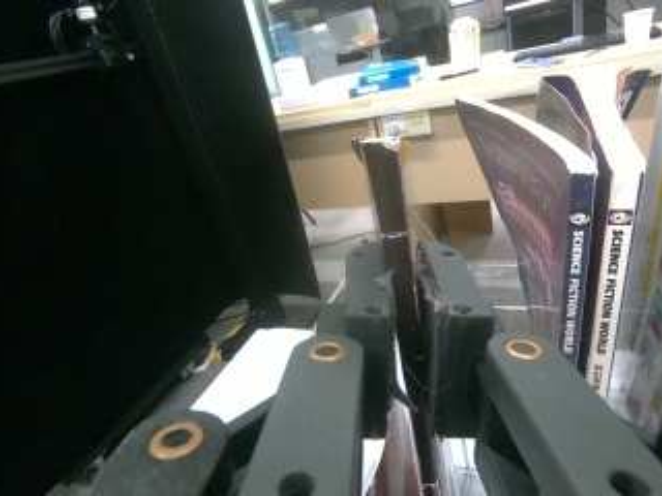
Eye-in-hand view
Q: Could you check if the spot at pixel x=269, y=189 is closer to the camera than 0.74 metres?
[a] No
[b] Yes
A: [a]
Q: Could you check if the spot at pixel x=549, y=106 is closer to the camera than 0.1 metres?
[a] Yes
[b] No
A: [b]
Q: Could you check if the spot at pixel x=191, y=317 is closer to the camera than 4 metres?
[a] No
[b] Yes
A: [b]
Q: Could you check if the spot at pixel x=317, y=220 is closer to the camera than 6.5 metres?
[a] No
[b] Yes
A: [b]
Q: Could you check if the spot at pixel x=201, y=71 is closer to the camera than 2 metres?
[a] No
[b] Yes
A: [b]
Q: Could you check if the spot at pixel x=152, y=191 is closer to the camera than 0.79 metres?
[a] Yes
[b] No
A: [b]
